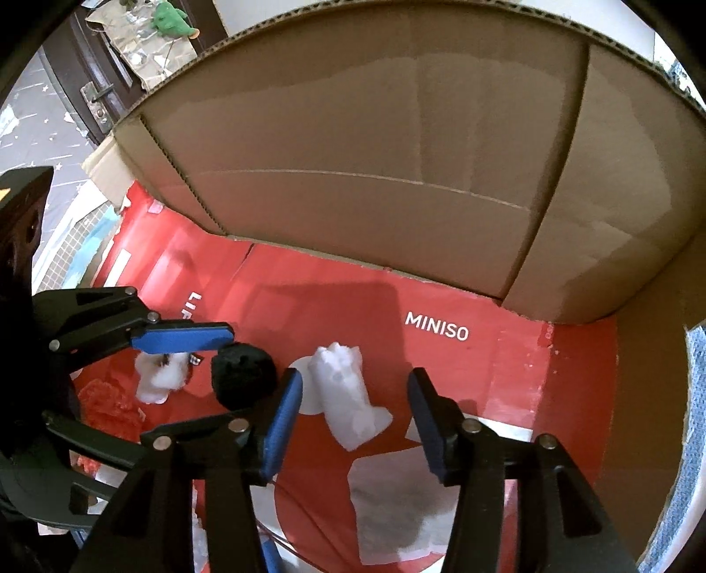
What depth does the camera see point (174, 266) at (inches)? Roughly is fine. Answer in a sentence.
Seen from the camera, point (174, 266) lies at a depth of 8 in.

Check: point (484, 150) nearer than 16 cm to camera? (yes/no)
Yes

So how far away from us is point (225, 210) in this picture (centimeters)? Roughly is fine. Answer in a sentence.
The range from the camera to point (225, 210) is 17 cm.

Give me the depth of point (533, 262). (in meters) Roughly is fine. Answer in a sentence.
The estimated depth of point (533, 262) from the camera is 0.10 m.

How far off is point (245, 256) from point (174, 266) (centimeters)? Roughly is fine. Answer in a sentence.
The distance separating point (174, 266) and point (245, 256) is roughly 7 cm.

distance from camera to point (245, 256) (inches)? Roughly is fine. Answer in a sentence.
In camera coordinates, point (245, 256) has a depth of 7 in.

